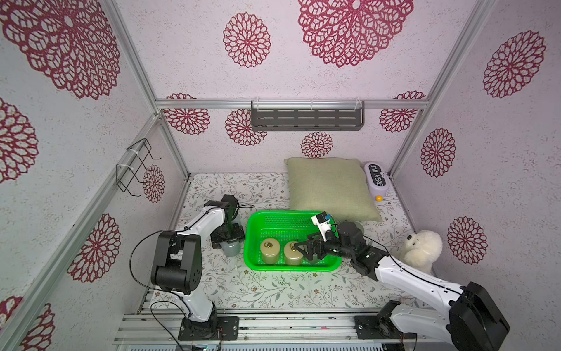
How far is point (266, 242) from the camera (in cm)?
86.4
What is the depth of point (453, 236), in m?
0.855
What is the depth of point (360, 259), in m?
0.617
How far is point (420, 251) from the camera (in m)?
0.729
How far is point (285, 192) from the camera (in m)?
1.153
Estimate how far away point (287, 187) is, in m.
1.175
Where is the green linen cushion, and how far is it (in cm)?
(337, 185), 100.9 cm
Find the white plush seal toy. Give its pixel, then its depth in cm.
(420, 249), 74.0 cm
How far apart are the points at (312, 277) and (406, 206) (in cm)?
66.8
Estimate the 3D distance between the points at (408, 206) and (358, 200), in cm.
37.0
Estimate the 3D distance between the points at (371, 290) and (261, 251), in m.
0.454
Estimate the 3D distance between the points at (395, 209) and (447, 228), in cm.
23.5
